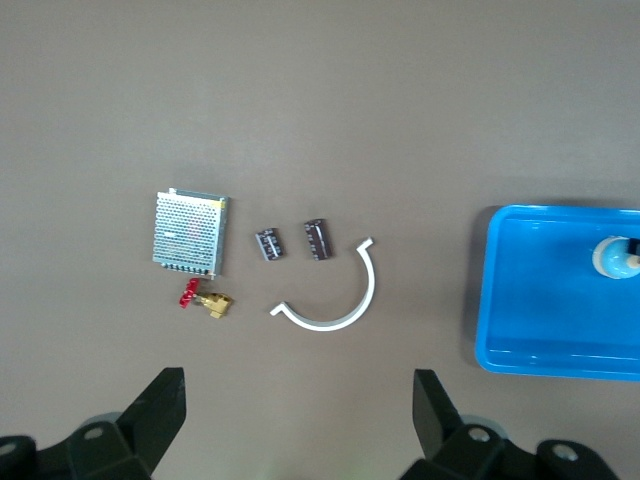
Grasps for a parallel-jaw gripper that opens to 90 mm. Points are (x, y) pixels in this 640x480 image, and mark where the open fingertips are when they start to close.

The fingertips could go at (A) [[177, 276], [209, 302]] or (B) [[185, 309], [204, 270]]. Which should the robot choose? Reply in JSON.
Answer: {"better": "A", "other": "blocked"}

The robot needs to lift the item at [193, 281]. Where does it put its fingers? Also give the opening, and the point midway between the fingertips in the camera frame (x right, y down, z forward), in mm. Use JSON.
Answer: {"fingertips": [[184, 285], [204, 293]], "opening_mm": 37, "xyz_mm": [-212, 75, 636]}

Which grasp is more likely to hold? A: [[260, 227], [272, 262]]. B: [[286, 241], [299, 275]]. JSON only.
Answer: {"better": "A", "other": "slips"}

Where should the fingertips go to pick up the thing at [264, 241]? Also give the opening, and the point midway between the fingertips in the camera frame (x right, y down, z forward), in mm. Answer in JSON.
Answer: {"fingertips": [[257, 248], [284, 238]], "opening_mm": 47, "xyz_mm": [-83, -1, 620]}

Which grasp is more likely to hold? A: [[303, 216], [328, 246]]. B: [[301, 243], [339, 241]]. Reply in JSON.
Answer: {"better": "B", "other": "finger_hits_object"}

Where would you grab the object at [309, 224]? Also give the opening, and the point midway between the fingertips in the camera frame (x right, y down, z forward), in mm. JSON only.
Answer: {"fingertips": [[304, 243], [333, 234]], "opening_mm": 48, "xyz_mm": [-7, -8, 615]}

